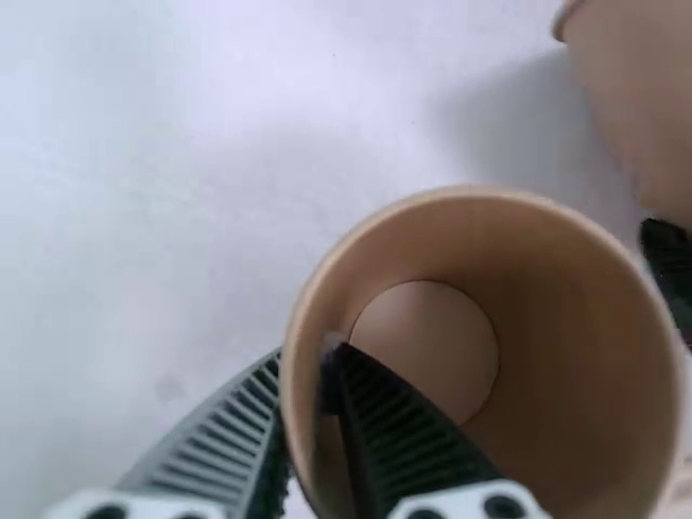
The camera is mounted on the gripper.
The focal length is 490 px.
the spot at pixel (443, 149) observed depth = 16.7 centimeters
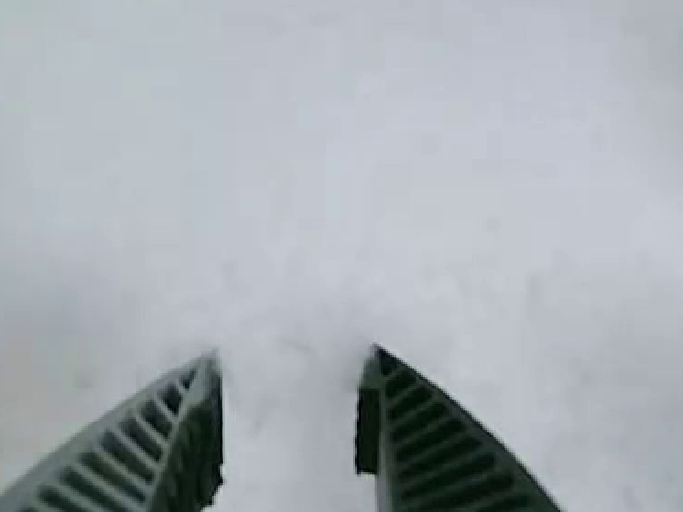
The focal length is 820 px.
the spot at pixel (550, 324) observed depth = 28.1 centimeters
